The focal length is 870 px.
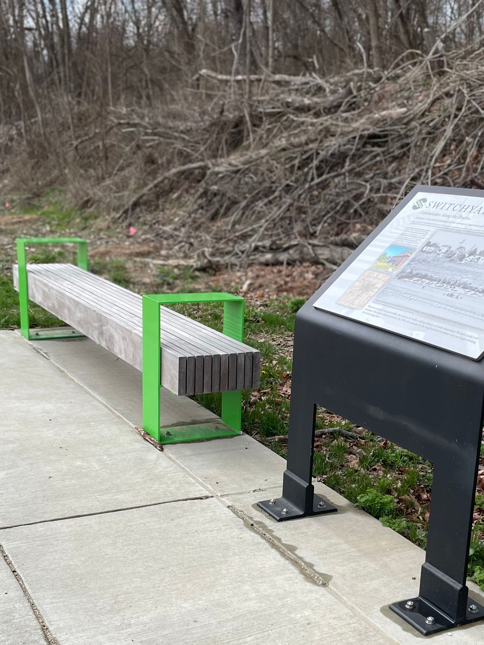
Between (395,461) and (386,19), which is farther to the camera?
(386,19)

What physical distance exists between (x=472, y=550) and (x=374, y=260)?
1382 millimetres

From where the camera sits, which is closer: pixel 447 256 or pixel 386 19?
pixel 447 256

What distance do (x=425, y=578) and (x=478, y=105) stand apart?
839 centimetres

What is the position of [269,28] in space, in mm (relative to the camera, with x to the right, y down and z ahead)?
(492, -5050, 15615)

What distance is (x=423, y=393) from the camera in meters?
3.27

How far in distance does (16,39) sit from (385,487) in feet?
83.5

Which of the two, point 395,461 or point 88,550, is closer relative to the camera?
point 88,550

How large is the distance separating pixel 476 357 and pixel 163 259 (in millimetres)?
9279

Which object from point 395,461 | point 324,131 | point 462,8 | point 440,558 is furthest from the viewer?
point 462,8

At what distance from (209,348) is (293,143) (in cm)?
832

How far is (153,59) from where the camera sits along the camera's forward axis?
23.7m

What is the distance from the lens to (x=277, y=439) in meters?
5.39

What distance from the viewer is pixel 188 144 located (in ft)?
51.6

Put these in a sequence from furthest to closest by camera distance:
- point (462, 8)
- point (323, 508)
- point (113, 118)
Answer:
point (113, 118) > point (462, 8) > point (323, 508)

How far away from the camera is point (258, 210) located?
1237 centimetres

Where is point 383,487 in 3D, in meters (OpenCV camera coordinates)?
(0.75, 0.87, 4.53)

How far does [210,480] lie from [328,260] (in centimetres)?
631

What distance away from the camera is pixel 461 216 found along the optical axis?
3673mm

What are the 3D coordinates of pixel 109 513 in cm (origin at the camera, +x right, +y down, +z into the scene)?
(-63, 90, 410)

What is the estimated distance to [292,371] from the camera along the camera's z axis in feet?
13.9

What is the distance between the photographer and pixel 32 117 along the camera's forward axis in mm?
26730

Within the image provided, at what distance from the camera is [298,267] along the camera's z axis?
10.7m
